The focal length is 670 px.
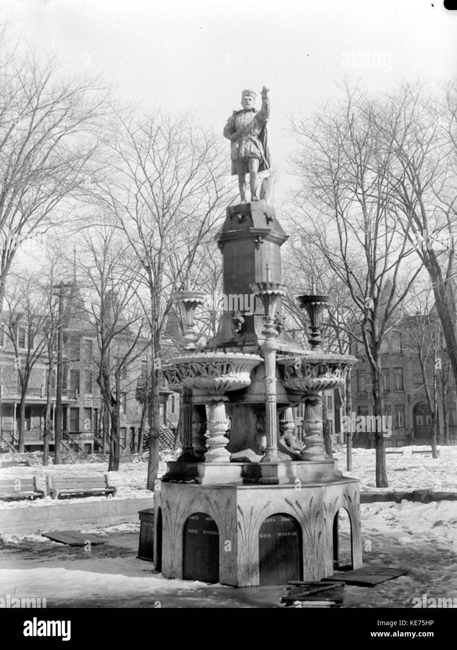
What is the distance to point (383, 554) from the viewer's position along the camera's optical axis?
1207 cm

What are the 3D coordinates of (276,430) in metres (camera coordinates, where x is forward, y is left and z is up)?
(10.50, -0.75, -1.65)

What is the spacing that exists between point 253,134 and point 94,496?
1189 centimetres

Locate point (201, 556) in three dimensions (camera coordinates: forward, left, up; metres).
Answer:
(10.09, 0.41, -3.47)

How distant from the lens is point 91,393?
52.5 m

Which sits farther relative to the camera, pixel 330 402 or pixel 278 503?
pixel 330 402

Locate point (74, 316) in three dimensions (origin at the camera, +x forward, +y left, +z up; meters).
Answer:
(35.31, 8.11, 0.45)

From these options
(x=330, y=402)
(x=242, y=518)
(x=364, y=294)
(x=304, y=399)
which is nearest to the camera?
(x=242, y=518)

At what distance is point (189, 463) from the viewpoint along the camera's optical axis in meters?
11.0

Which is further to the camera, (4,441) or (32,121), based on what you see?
(4,441)

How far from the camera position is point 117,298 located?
1180 inches

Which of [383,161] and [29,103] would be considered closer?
[29,103]

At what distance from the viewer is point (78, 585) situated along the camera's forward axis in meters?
9.56

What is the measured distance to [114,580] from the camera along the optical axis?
9.95 metres

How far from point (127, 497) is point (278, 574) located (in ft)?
33.8

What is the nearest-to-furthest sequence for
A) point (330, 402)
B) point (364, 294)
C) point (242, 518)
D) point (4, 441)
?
point (242, 518) < point (364, 294) < point (4, 441) < point (330, 402)

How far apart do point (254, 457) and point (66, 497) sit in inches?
401

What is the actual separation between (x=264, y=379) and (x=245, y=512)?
7.12 feet

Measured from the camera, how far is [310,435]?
36.4ft

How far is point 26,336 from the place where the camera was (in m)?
47.8

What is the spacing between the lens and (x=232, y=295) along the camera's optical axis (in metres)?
12.0

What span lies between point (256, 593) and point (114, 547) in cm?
477

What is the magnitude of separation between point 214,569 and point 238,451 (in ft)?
6.56
